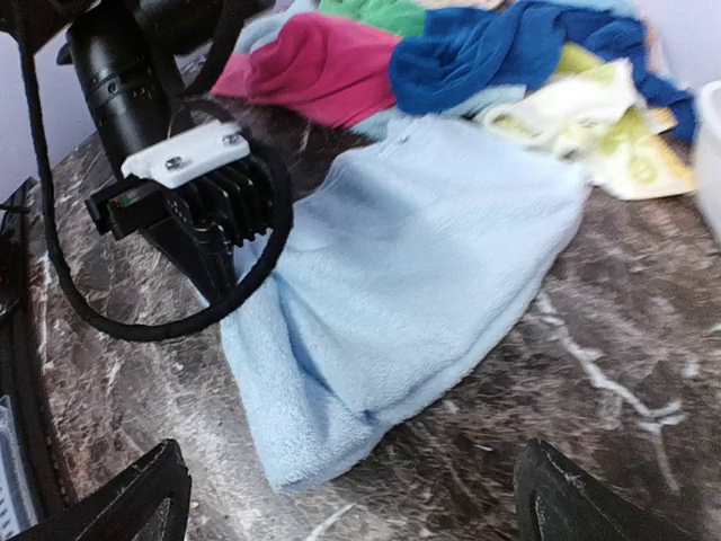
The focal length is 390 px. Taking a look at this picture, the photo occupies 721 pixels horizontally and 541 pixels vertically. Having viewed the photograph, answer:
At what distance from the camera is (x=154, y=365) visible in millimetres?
244

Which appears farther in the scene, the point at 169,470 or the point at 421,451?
the point at 421,451

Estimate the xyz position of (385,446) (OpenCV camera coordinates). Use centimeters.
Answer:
(1.9, 9.3, 19.1)

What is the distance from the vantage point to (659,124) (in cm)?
24.4

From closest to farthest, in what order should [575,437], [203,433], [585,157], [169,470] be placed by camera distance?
[169,470] → [575,437] → [203,433] → [585,157]

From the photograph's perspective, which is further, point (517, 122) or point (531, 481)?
point (517, 122)

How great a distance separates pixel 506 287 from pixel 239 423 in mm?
173

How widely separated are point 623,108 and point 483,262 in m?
0.180

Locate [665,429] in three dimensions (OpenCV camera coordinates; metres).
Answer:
(0.178, 0.089, 0.155)

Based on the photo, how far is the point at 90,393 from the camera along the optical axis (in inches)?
9.59

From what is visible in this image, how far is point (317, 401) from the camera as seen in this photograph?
178 mm

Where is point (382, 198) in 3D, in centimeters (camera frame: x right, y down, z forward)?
(2.1, -4.7, 24.8)

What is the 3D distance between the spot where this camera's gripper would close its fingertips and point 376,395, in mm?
87

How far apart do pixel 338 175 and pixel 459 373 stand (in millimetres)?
159

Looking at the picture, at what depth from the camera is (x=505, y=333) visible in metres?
0.203

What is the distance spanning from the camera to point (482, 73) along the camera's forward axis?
0.839 feet

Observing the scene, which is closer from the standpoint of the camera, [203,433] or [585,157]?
[203,433]

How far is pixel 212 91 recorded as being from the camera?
40.8 cm

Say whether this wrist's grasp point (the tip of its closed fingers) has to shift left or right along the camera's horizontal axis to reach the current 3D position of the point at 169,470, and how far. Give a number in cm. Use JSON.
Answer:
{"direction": "left", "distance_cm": 4.8}

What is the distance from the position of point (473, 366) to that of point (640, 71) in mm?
307

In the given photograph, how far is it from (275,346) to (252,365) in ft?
0.051

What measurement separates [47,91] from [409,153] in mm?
581

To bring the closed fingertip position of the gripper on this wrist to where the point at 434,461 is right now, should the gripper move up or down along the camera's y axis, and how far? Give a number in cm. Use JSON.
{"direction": "down", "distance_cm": 4.7}

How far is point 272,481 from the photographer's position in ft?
0.517

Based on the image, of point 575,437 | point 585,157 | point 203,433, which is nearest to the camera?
point 575,437

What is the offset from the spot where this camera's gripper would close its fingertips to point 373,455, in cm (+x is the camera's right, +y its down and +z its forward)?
(1.2, 4.6, 9.6)

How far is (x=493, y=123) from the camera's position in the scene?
0.261 m
